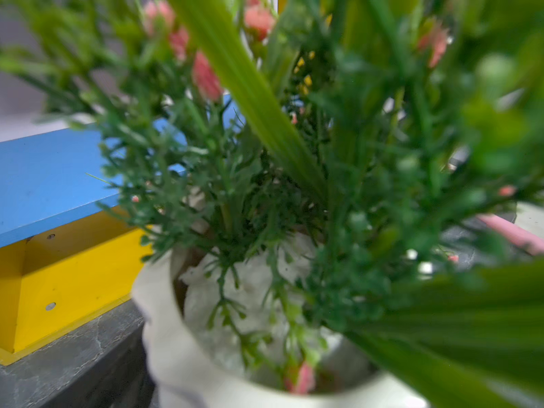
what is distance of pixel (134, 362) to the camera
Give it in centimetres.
about 8 centimetres
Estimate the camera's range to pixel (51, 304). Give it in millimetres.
about 272 millimetres
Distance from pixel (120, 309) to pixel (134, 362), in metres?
about 0.26 metres
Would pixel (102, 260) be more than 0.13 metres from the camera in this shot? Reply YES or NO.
YES
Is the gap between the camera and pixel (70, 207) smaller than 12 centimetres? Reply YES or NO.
NO
